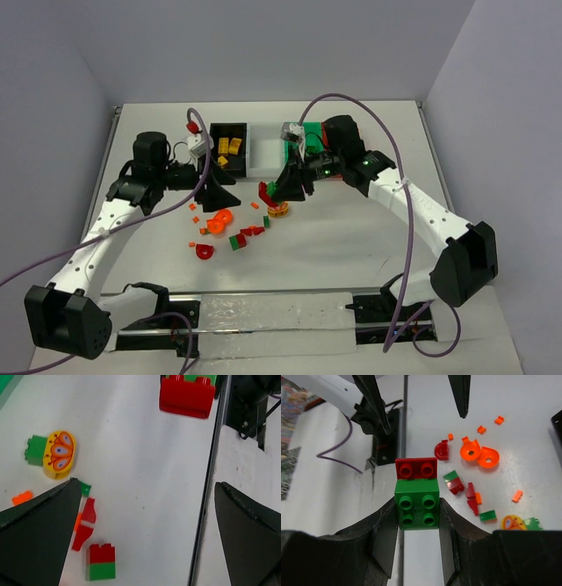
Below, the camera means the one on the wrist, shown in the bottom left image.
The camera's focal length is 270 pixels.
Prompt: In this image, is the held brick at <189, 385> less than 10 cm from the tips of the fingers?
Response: yes

